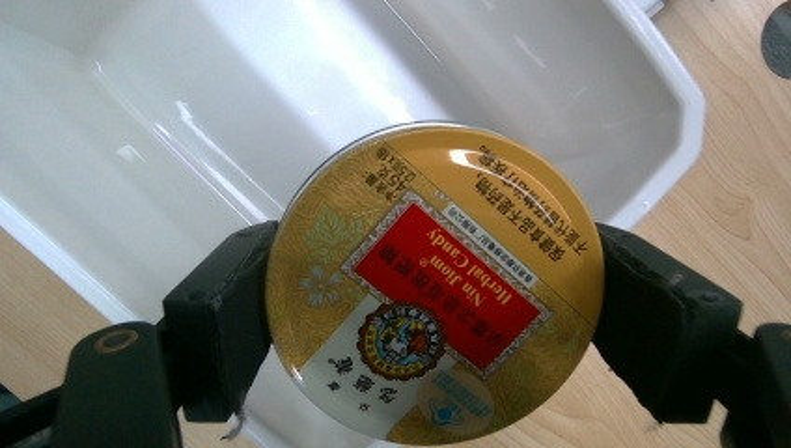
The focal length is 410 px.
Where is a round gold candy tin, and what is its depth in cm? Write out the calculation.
Pixel: (435, 275)
Edge pixels: (267, 283), (601, 283)
Span in the image = 601 − 267 = 334 px
Physical span ≈ 6.6 cm
Depth = focal length × physical span ÷ span in the image = 410 × 6.6 ÷ 334 = 8.1 cm
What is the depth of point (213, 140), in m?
0.235
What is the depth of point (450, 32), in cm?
23.6
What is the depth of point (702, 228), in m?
0.265
